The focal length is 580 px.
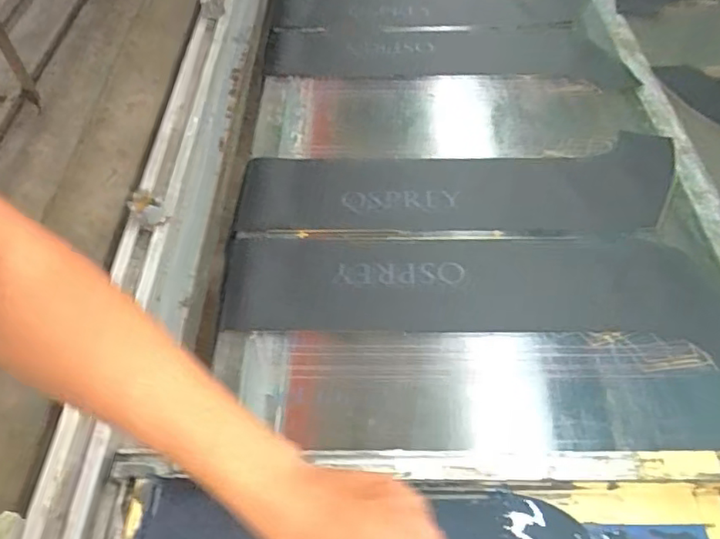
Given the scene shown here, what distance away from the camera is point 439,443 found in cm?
52.9

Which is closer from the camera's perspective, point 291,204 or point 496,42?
point 291,204

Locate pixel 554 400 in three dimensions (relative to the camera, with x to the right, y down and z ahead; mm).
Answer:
(190, 129, 565)

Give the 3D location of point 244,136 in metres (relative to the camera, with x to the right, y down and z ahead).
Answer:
(-0.169, -0.195, 0.848)

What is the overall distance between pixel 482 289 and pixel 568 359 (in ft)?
0.40

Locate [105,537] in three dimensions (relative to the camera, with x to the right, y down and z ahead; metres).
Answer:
(-0.213, 0.224, 0.482)

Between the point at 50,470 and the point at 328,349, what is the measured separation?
0.28 m

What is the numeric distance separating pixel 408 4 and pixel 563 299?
64.1 cm

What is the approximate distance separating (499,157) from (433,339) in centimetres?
29.6

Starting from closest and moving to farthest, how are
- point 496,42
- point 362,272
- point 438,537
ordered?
point 438,537 → point 362,272 → point 496,42

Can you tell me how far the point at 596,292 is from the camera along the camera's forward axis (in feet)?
2.10

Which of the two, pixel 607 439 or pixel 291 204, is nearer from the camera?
pixel 607 439

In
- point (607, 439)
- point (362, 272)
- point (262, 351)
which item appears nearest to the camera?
point (607, 439)

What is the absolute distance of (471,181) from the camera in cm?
75.6

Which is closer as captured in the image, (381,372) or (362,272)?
(381,372)

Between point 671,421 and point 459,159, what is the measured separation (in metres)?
0.41

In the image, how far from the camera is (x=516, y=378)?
22.78 inches

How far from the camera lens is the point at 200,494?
49.9cm

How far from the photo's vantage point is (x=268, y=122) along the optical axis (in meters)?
0.82

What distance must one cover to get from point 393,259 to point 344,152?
0.20 metres

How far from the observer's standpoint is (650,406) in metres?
0.56

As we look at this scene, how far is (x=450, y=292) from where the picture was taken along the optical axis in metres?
0.66

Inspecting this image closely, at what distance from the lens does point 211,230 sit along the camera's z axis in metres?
0.75
